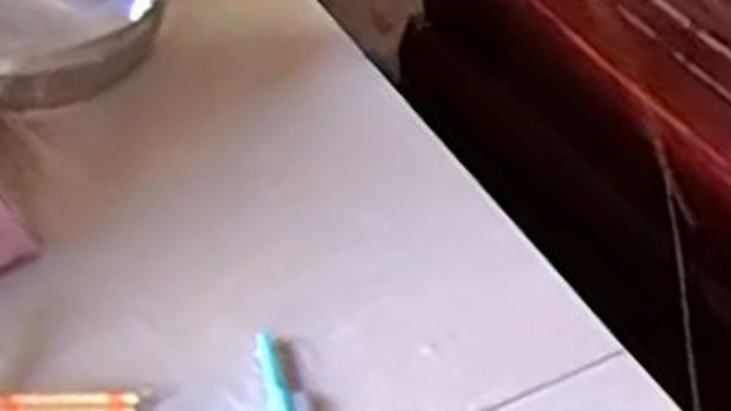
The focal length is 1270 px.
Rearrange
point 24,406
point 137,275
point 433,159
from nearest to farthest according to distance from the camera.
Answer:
point 24,406
point 137,275
point 433,159

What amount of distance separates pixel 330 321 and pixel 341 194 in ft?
0.296

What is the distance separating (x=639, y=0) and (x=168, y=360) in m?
0.689

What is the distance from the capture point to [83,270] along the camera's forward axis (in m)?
0.594

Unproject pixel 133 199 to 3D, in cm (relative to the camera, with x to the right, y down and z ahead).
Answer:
(-11.9, -0.3, 66.3)

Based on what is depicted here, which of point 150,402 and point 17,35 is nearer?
point 150,402

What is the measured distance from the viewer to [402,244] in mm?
626

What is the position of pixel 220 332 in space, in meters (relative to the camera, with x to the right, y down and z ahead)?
(-0.064, 0.056, 0.570)

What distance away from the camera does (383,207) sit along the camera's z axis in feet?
2.112

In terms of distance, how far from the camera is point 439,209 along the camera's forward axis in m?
0.643

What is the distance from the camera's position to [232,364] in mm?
556

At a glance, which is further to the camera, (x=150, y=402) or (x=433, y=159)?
(x=433, y=159)

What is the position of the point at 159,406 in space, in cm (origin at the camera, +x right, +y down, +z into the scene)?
(-8.6, 8.3, 53.7)

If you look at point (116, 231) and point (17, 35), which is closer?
point (116, 231)

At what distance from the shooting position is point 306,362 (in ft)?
1.840

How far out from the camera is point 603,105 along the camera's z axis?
1162 mm

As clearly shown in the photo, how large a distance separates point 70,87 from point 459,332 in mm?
230

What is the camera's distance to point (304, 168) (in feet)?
2.185

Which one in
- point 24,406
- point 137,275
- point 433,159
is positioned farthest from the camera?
point 433,159

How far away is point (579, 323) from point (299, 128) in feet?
0.644

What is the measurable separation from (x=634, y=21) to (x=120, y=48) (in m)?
0.595

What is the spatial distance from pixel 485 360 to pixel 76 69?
24.5 centimetres

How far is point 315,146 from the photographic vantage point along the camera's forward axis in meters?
0.677
